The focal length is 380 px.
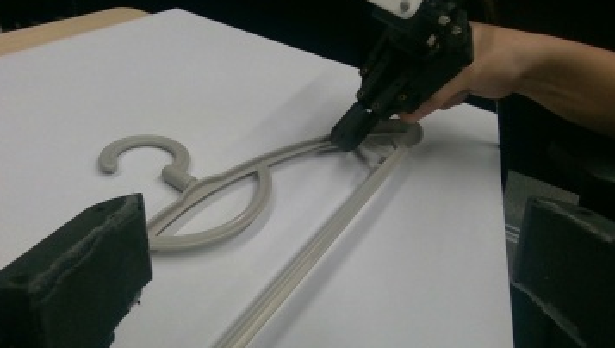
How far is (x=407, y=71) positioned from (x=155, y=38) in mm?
340

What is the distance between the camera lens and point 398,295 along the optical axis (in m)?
0.24

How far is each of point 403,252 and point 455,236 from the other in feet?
0.17

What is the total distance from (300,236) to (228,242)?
5.0 centimetres

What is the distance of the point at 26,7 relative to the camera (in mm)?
2030

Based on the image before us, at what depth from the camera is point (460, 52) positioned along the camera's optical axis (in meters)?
0.28

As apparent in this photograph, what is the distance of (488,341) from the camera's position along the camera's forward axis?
0.22 meters

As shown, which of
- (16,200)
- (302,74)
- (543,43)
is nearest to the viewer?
(16,200)

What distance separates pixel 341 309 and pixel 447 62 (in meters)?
0.20

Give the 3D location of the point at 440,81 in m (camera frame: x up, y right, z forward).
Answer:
(0.072, 0.103, 0.295)

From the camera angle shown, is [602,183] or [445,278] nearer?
[445,278]

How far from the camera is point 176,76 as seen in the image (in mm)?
413

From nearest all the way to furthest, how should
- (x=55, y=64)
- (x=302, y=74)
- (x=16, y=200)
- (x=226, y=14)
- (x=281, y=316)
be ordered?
(x=281, y=316) → (x=16, y=200) → (x=55, y=64) → (x=302, y=74) → (x=226, y=14)

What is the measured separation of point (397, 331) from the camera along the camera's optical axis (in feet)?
0.72

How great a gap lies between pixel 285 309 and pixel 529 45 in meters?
0.28

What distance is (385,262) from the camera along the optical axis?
10.17 inches

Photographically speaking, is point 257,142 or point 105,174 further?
point 257,142

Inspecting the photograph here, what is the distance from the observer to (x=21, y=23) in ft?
6.68

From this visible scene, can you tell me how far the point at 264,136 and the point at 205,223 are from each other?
0.401 ft

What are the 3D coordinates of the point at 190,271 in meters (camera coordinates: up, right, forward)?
(-0.059, -0.072, 0.225)

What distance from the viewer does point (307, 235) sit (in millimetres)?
266

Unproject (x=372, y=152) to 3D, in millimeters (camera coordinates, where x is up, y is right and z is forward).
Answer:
(21, 63, 362)

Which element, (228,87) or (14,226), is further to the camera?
(228,87)
